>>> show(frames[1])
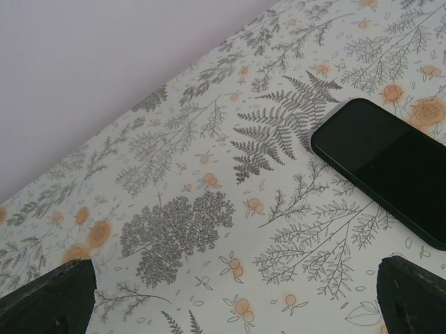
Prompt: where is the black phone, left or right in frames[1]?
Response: Right.

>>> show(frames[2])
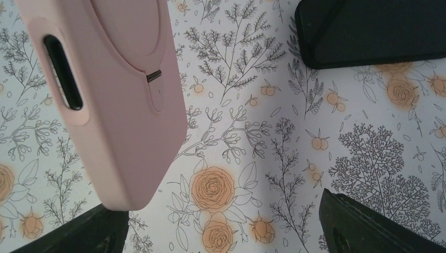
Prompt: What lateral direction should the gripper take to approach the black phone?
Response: Right.

